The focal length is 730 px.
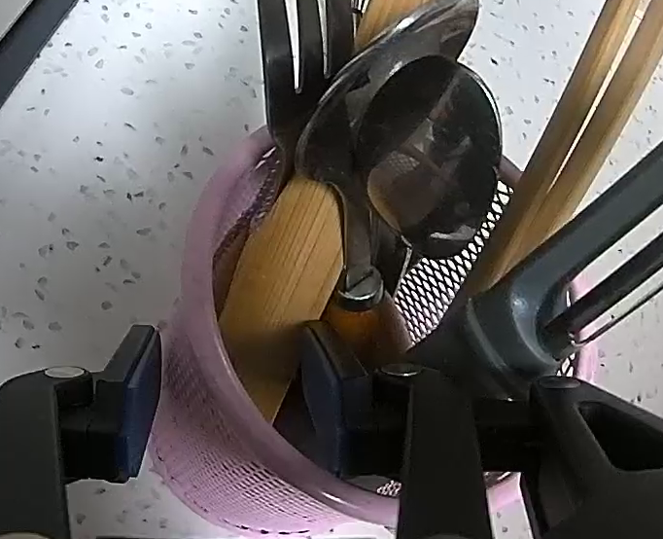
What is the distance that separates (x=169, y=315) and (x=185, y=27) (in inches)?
4.65

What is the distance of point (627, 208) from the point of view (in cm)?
10.6

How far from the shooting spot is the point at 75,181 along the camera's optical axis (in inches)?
8.97

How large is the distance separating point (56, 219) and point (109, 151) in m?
0.032

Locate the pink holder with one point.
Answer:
(224, 444)

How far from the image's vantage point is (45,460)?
0.256 ft

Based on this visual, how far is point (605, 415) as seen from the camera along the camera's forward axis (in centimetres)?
9.4

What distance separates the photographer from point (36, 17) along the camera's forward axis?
0.242 meters

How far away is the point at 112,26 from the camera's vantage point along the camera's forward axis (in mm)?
257

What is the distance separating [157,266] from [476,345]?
0.438 feet

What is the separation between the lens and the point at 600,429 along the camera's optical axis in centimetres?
9.3

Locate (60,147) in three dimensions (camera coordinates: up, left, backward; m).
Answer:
(0.040, 0.091, -0.230)

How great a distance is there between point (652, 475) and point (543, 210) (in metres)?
0.068

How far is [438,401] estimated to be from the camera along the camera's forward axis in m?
0.098

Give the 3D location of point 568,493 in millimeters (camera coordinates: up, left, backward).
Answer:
(-28, -29, -82)
